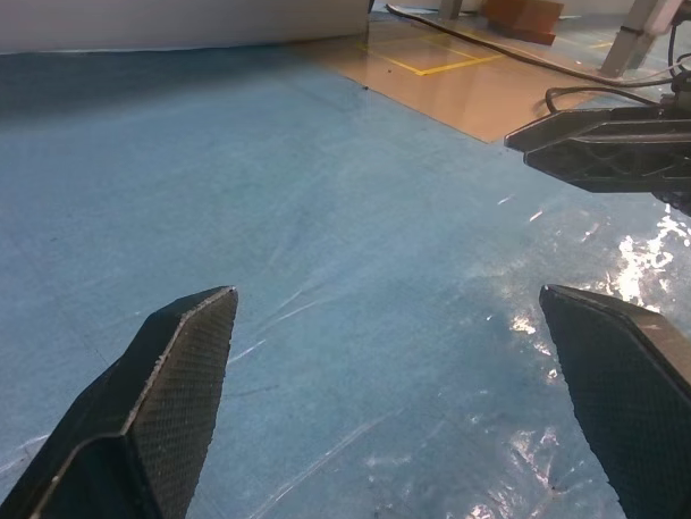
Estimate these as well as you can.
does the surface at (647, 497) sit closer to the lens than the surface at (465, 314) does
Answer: Yep
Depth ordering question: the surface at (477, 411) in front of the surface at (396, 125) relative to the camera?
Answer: Yep
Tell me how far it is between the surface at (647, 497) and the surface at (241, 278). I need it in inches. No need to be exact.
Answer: 7 inches
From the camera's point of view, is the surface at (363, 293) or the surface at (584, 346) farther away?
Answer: The surface at (363, 293)
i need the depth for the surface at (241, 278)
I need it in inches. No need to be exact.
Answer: 9 inches
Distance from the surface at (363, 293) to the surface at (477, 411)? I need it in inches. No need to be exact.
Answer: 3 inches
